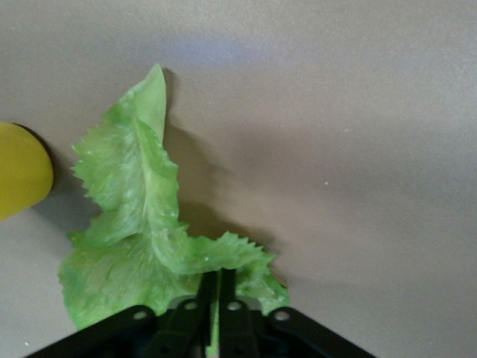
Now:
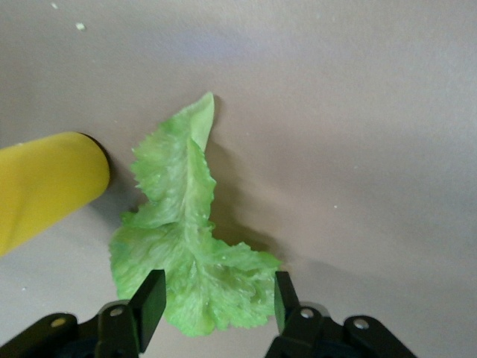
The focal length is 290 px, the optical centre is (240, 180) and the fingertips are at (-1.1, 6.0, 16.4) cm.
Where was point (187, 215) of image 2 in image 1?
[151, 220]
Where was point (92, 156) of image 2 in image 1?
[26, 149]
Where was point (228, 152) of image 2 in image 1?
[192, 136]
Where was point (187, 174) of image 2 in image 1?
[143, 169]
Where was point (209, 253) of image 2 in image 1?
[189, 257]
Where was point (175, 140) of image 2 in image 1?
[126, 131]
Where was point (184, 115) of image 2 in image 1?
[131, 97]
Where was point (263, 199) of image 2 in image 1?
[243, 189]
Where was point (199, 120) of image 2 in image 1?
[148, 99]
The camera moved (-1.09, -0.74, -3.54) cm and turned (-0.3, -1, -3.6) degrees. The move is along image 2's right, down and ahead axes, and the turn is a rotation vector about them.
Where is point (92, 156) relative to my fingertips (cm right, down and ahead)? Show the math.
Same point in image 1: (26, 149)
Lens distortion: small
Corrected for the turn = (26, 149) rotated by (0.3, 1, 3.6) degrees = (36, 135)
Parallax in x = 36 - 92 = -56 px
Pixels from centre = 36 - 240 = -204 px
Depth = (focal length * move right - pixels from centre * move ahead) / parallax = (290 * (-1.09) - (-204) * (-3.54)) / (-56) = (-316.1 - 722.16) / (-56) = -1038.26 / (-56) = 18.5 cm
Right of the camera = (x - centre x) * depth / focal length = (92 - 240) * 18.5 / 290 = -9.4 cm
Down from the camera = (y - centre y) * depth / focal length = (156 - 180) * 18.5 / 290 = -1.5 cm
From the fingertips = (right, down, depth) - fingertips = (-9.4, -1.5, 18.5) - (-1.1, 6.0, 16.4) = (-8.3, -7.5, 2.1) cm
If I closed now, would that point be between the fingertips? no
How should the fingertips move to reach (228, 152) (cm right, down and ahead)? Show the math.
Same point in image 1: (192, 136)
Lens distortion: small
Corrected for the turn = (192, 136) rotated by (0.3, 1, 3.6) degrees = (200, 132)
Parallax in x = 200 - 228 = -28 px
Pixels from centre = 200 - 240 = -40 px
Depth = (focal length * move right - pixels from centre * move ahead) / parallax = (290 * (-1.09) - (-40) * (-3.54)) / (-28) = (-316.1 - 141.6) / (-28) = -457.7 / (-28) = 16.3 cm
Right of the camera = (x - centre x) * depth / focal length = (228 - 240) * 16.3 / 290 = -0.7 cm
Down from the camera = (y - centre y) * depth / focal length = (152 - 180) * 16.3 / 290 = -1.6 cm
From the fingertips = (right, down, depth) - fingertips = (-0.7, -1.6, 16.3) - (-1.1, 6.0, 16.4) = (0.4, -7.6, -0.1) cm
If I closed now, would that point be between the fingertips? no
